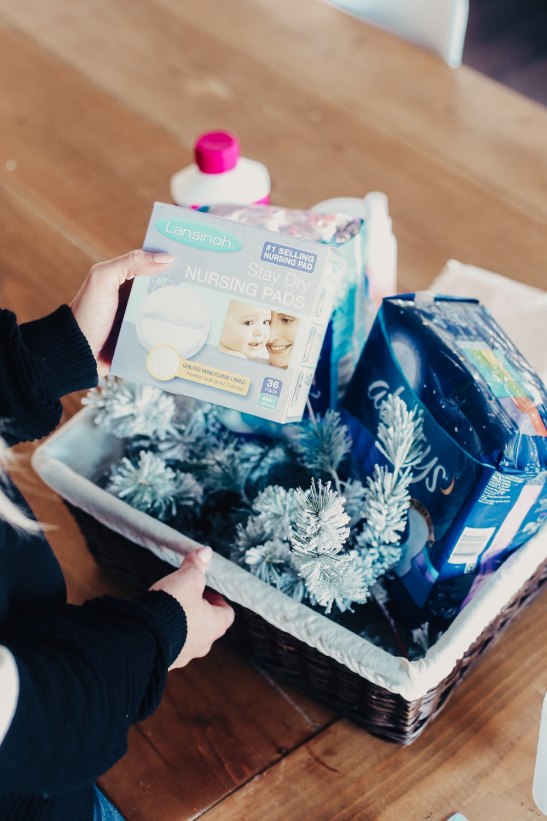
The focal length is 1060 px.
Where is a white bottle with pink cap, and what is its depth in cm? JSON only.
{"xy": [221, 175], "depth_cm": 98.4}
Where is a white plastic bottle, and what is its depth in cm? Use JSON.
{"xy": [379, 249], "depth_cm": 97.2}
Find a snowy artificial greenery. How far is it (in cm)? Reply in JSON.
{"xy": [267, 489], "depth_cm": 81.6}
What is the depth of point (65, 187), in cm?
129.5
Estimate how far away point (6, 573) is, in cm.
76.2
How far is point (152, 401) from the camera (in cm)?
88.3
